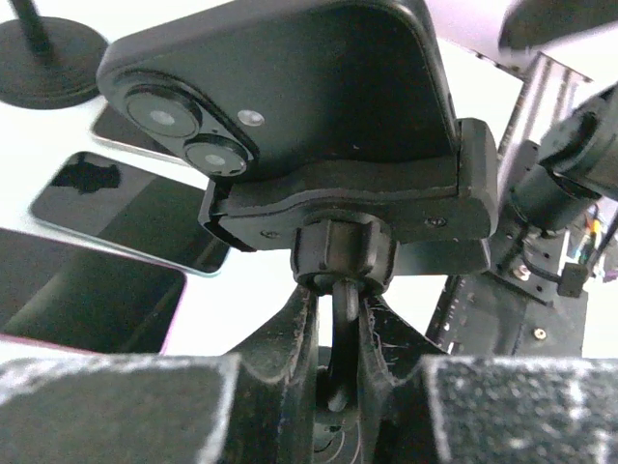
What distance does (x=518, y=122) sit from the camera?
0.487 metres

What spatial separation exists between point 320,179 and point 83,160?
0.313 m

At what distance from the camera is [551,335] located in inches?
13.12

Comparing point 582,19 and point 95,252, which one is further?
point 95,252

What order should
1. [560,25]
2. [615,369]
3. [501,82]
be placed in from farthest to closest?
[501,82]
[560,25]
[615,369]

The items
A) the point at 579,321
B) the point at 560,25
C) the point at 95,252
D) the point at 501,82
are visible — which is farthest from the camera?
the point at 501,82

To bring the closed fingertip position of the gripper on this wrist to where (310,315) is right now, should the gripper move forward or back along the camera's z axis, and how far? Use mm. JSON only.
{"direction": "back", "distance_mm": 46}

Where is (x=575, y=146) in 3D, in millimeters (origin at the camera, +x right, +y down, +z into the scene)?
(200, -64, 293)

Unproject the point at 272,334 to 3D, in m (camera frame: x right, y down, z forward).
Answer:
(-0.008, 0.022, 0.092)

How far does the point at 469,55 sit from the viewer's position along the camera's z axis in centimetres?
54.7

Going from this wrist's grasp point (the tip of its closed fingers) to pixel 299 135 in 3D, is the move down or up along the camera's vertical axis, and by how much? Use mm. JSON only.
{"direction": "up", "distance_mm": 40}

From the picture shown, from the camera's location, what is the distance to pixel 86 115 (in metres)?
0.385

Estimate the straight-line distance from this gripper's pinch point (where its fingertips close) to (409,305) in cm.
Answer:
20.4

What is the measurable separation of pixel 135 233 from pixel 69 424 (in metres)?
0.312

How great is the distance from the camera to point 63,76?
0.388 meters

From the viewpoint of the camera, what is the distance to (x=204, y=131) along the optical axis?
0.314 feet

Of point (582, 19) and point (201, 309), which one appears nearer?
point (582, 19)

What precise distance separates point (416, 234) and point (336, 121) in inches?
1.46

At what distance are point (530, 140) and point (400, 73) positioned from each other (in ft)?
1.518

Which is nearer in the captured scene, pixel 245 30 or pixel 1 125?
pixel 245 30

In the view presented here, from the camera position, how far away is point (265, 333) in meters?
0.093

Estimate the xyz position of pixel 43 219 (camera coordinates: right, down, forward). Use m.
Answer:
(-0.191, -0.009, 0.318)

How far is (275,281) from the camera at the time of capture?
12.92 inches

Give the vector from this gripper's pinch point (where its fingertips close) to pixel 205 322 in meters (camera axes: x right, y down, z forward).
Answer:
(-0.084, 0.046, 0.154)

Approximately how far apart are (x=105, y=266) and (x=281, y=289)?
125 millimetres

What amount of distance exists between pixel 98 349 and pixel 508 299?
317 millimetres

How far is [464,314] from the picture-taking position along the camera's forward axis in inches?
13.18
